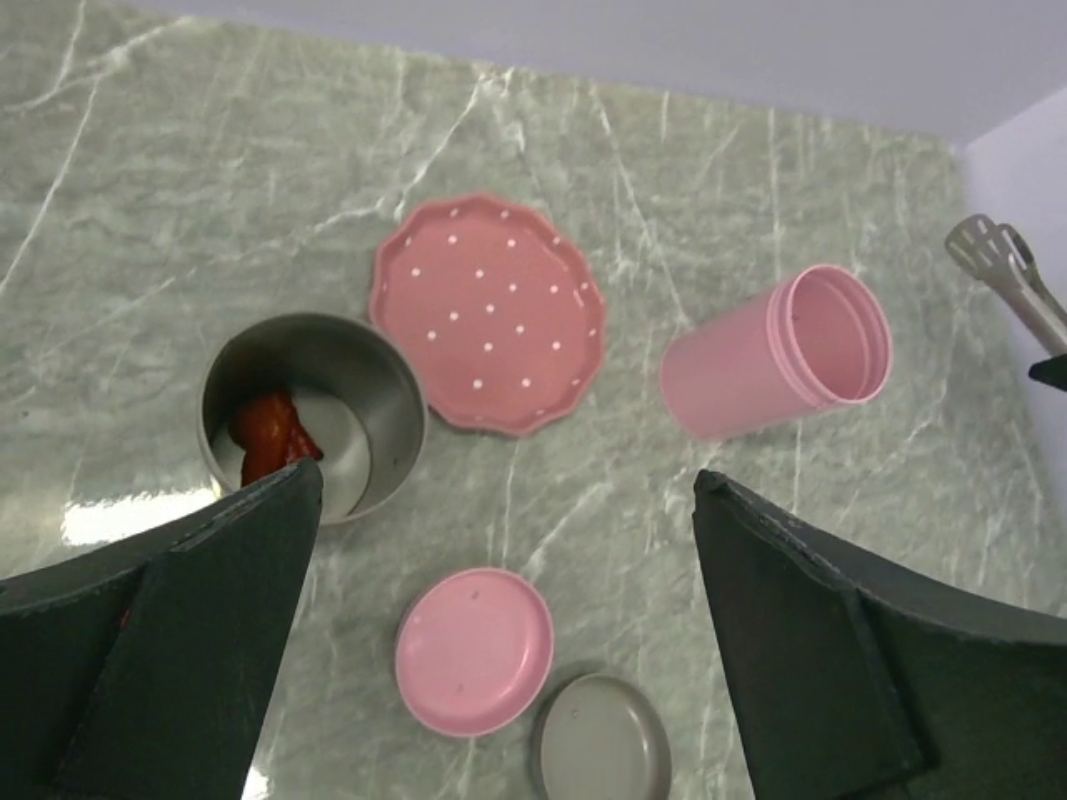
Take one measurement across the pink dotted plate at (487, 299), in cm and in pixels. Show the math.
True size ~ 19.7 cm
Edges: (421, 205), (564, 414)
Apparent size = sqrt((564 - 421)**2 + (414 - 205)**2) = 253 px
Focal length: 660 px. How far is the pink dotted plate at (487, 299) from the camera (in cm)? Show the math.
Distance from the camera = focal length * true size / apparent size = 660 * 19.7 / 253 = 51.4 cm
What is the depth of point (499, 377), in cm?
51.3
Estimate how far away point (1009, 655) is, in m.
0.05
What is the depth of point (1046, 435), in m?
0.83
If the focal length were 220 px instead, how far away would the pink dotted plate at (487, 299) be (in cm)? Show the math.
Distance from the camera = focal length * true size / apparent size = 220 * 19.7 / 253 = 17.1 cm
